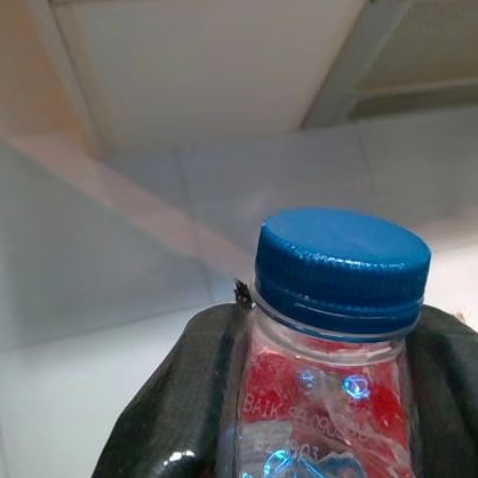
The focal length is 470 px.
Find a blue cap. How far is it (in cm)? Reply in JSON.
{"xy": [344, 271], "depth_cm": 6.8}
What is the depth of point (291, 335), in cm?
7.7
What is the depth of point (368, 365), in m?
0.077
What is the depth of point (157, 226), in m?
0.598
